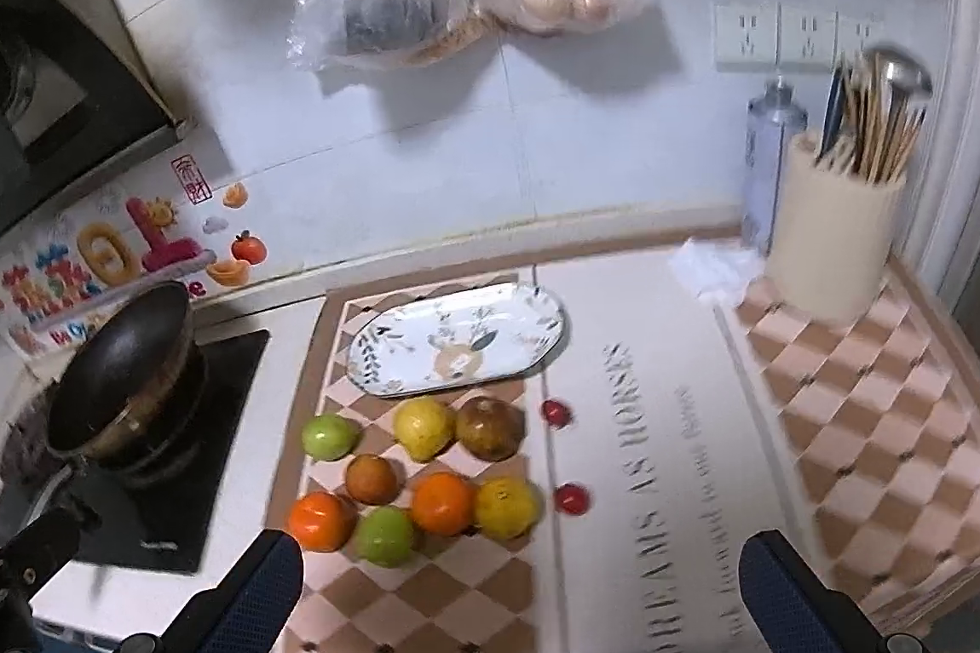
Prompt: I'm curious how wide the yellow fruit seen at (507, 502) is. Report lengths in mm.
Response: Around 60 millimetres

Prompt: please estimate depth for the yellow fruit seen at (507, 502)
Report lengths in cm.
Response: Around 45.5 centimetres

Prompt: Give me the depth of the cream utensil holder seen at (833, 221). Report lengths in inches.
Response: Around 18.6 inches

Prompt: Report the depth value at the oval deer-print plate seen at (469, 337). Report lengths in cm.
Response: Around 65.1 centimetres

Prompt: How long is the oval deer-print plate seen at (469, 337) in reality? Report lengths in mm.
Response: Around 273 millimetres

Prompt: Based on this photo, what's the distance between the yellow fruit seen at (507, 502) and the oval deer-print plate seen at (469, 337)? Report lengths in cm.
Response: Around 25.9 centimetres

